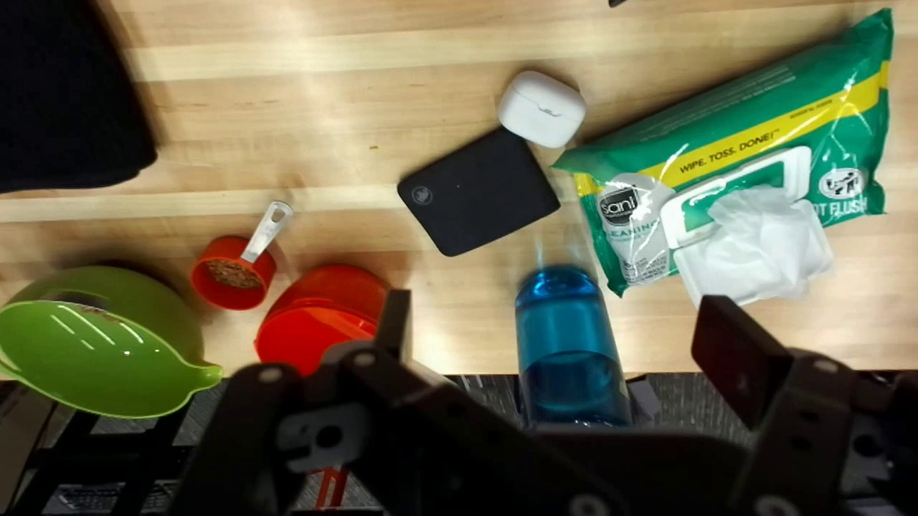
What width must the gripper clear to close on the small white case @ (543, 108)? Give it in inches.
2.5 inches
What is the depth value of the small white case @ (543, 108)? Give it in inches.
15.3 inches
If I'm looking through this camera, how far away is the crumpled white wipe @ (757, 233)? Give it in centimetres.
39.6 centimetres
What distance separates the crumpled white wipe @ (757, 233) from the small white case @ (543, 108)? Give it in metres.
0.187 metres
